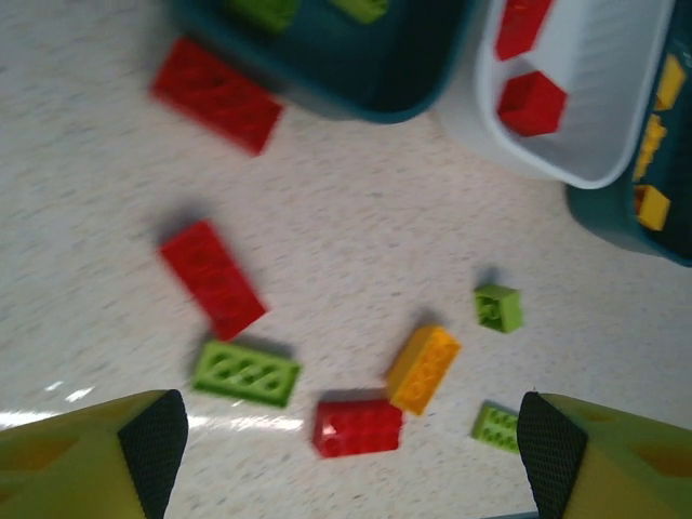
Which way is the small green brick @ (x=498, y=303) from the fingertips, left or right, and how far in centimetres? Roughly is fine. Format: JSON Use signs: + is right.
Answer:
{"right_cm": 12}
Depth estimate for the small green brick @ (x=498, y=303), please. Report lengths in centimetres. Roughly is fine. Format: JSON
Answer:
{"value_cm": 33}
